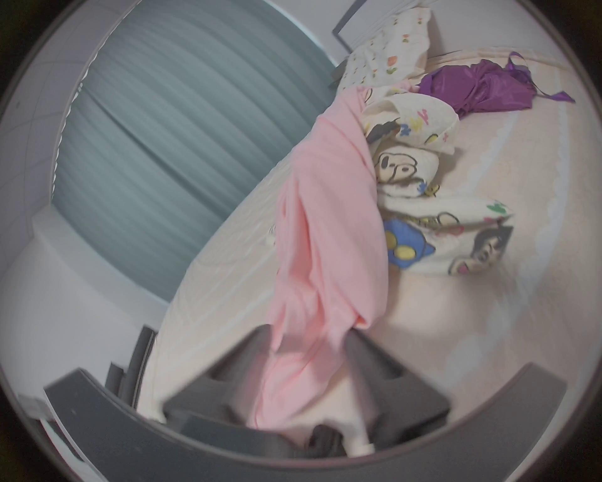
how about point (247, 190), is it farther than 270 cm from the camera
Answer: no
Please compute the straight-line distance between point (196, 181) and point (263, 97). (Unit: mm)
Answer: 889
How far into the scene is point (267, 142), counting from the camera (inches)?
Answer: 46.7
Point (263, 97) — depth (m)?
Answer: 0.986
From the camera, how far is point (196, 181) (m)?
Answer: 1.223
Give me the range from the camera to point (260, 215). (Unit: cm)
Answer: 46.3
